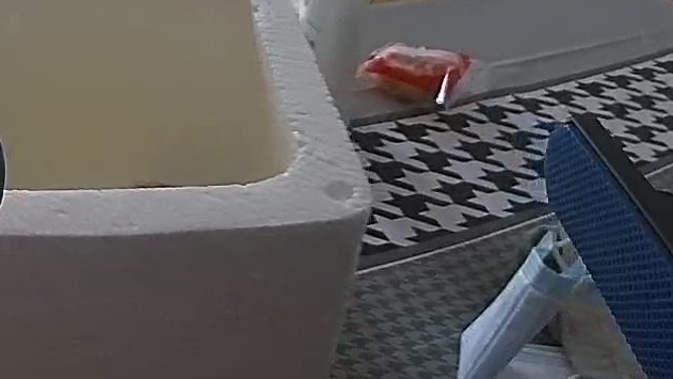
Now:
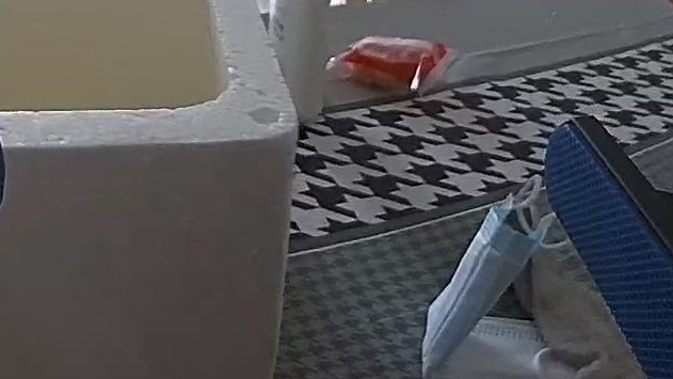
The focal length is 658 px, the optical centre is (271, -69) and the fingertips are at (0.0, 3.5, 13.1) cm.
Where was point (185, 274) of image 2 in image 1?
[247, 335]
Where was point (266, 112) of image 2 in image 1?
[339, 187]
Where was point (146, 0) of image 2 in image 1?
[186, 30]
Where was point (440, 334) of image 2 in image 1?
[478, 366]
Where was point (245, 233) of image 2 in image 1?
[314, 296]
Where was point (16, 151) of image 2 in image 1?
[85, 235]
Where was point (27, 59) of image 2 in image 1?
[59, 90]
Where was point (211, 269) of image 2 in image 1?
[274, 329]
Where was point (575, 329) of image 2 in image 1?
[603, 357]
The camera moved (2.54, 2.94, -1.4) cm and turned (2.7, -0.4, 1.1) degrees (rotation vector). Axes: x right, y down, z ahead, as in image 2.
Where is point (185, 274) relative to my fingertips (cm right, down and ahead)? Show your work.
In image 1: (247, 335)
Lens distortion: too large to triangulate
Depth by eye ≈ 20.0 cm
Right of the camera ≈ -2.9 cm
Down from the camera ≈ 11.6 cm
From the fingertips = (right, down, depth) - fingertips = (-2.9, 11.6, 20.0) - (0.0, 3.5, 13.1) = (-2.9, 8.1, 6.9) cm
Between the fingers? no
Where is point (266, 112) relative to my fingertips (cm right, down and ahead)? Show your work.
In image 1: (339, 187)
Lens distortion: too large to triangulate
Depth by eye ≈ 19.7 cm
Right of the camera ≈ -0.2 cm
Down from the camera ≈ 5.6 cm
From the fingertips = (right, down, depth) - fingertips = (-0.2, 5.6, 19.7) - (0.0, 3.5, 13.1) = (-0.2, 2.1, 6.6) cm
Between the fingers? no
